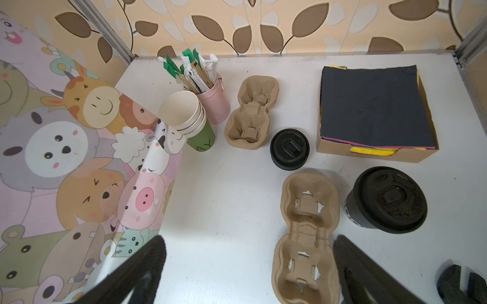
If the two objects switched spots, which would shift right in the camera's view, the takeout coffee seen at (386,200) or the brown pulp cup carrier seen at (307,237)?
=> the brown pulp cup carrier
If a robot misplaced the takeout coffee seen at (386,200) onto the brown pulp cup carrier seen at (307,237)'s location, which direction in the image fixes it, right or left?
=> right
